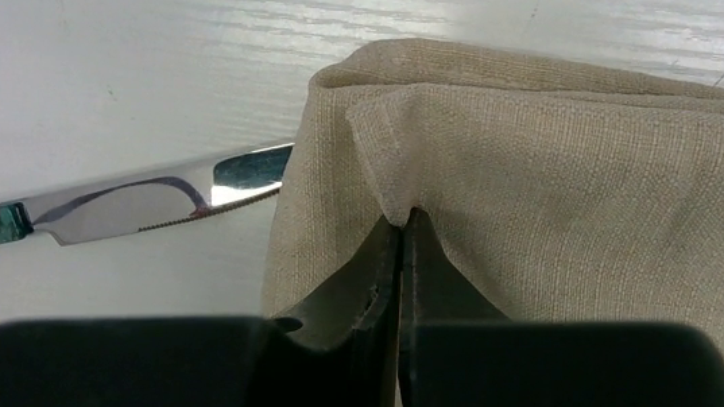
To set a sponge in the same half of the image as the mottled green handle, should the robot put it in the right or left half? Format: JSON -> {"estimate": "left"}
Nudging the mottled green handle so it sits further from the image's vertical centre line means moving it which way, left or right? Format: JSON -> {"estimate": "left"}
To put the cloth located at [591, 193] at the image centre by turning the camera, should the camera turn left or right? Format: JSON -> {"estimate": "right"}
